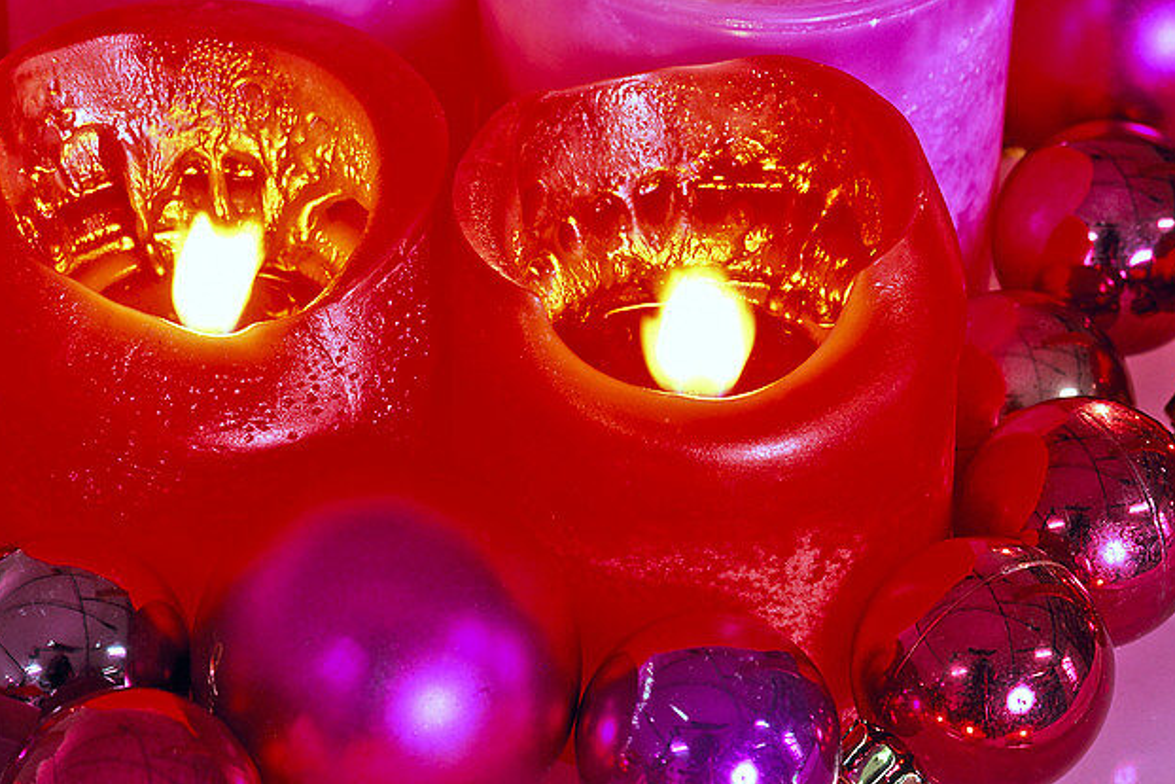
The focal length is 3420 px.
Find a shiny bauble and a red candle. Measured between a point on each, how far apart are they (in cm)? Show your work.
Shiny bauble: at (386, 682), depth ~ 45.9 cm
Red candle: at (778, 408), depth ~ 47.0 cm
Difference in the image plane ~ 6.5 cm
Depth difference = 47.0 - 45.9 = 1.1 cm
Distance = sqrt(difference in the image plane**2 + depth difference**2) = sqrt(6.5**2 + 1.1**2) = 6.6 cm
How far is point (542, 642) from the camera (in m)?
0.47
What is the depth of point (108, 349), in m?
0.48
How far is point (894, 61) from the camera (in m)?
0.51
